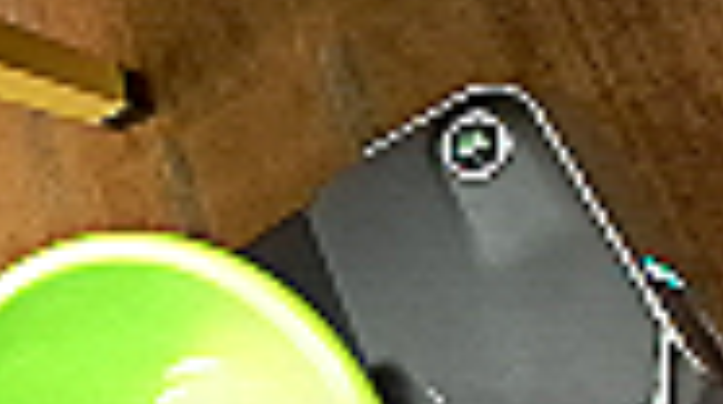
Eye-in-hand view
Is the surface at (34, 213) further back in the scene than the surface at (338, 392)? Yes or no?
yes
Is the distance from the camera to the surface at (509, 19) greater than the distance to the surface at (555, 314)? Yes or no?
yes
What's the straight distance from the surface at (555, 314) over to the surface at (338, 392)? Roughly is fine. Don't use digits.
four hundred eight millimetres
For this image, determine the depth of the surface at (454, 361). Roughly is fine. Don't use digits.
five hundred sixty-six millimetres
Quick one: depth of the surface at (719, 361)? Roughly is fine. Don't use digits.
five hundred thirty-two millimetres
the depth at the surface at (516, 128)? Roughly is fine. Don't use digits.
five hundred seventy-nine millimetres
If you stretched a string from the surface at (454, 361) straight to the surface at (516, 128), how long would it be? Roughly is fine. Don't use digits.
one hundred ninety-two millimetres
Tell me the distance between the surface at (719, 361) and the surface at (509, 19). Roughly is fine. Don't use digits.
four hundred ninety-four millimetres
